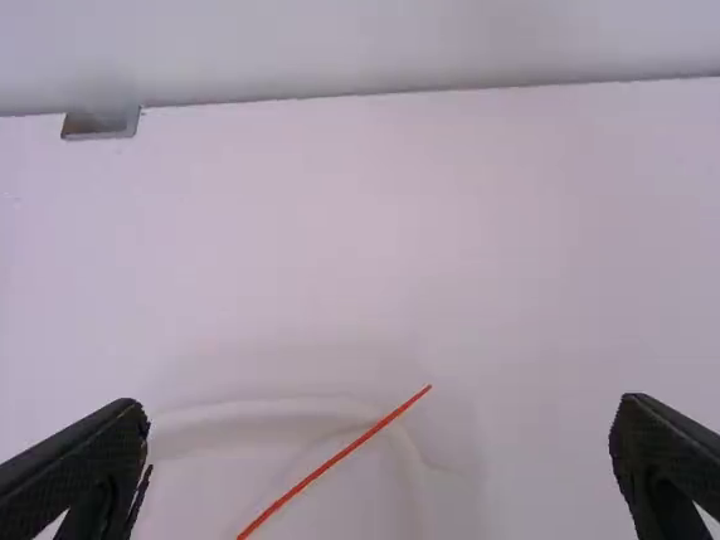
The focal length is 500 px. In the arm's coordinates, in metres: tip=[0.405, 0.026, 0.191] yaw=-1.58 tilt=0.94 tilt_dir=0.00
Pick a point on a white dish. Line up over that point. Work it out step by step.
White dish: at (227, 422)
Going straight down, the gripper lands at: (391, 476)
Offset right in the image ≈ -0.094 m
Offset up in the image ≈ 0.028 m
Image right, in the arm's axes = (cos(yaw), sin(yaw)) = (cos(-1.58), sin(-1.58)) = (-0.009, -1.000)
Image up, in the arm's axes = (-sin(yaw), cos(yaw)) = (1.000, -0.009)
Move = offset right × image right + offset up × image up = -0.094 × (-0.009, -1.000) + 0.028 × (1.000, -0.009) = (0.029, 0.094) m
Target = tip + move = (0.405, 0.026) + (0.029, 0.094) = (0.434, 0.120) m
Length of the move = √(0.029² + 0.094²) = 0.098 m
Lined up before moving (within 0.02 m)? 0.098 ≥ 0.02, so no
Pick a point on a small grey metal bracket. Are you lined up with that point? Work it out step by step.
Small grey metal bracket: at (102, 125)
Going straight down, the gripper lands at: (391, 476)
Offset right in the image ≈ -0.246 m
Offset up in the image ≈ 0.278 m
Image right, in the arm's axes = (cos(yaw), sin(yaw)) = (cos(-1.58), sin(-1.58)) = (-0.009, -1.000)
Image up, in the arm's axes = (-sin(yaw), cos(yaw)) = (1.000, -0.009)
Move = offset right × image right + offset up × image up = -0.246 × (-0.009, -1.000) + 0.278 × (1.000, -0.009) = (0.280, 0.243) m
Target = tip + move = (0.405, 0.026) + (0.280, 0.243) = (0.685, 0.269) m
Length of the move = √(0.280² + 0.243²) = 0.371 m
Lined up (within 0.02 m)? 0.371 ≥ 0.02, so no
